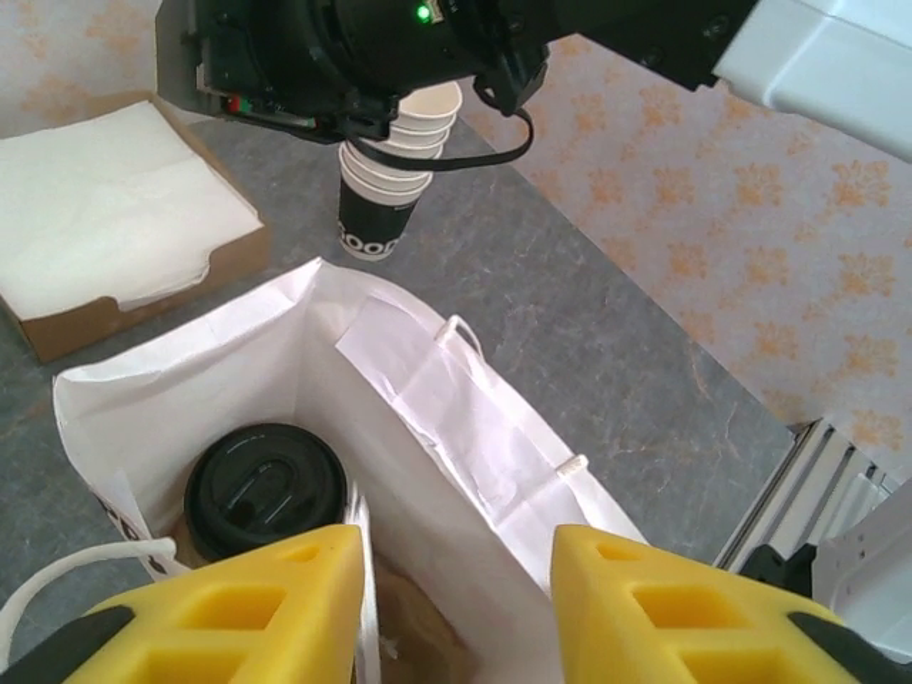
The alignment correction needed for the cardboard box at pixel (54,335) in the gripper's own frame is 30.4 centimeters left and 10.6 centimeters down.
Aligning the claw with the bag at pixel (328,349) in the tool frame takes 6.5 centimeters left and 5.5 centimeters down.
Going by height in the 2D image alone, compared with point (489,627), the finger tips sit higher.
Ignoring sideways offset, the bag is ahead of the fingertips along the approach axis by 18.4 centimeters.
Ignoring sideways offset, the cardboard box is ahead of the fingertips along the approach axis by 30.7 centimeters.
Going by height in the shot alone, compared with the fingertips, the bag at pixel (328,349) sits higher.
